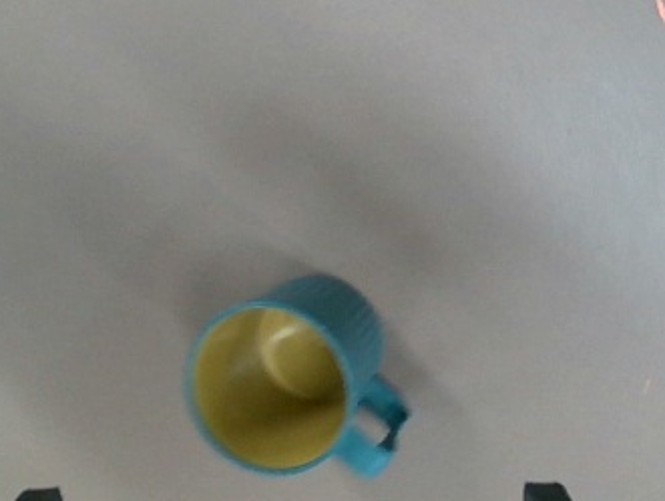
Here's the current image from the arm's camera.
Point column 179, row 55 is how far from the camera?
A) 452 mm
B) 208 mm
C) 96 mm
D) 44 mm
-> A)
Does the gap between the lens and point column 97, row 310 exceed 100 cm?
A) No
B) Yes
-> A)
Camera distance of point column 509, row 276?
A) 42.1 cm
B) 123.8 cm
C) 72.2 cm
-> A)
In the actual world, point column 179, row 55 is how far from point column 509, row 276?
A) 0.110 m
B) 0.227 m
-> B)
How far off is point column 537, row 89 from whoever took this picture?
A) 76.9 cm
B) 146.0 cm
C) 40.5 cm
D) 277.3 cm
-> C)
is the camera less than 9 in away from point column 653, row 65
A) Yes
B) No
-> B)
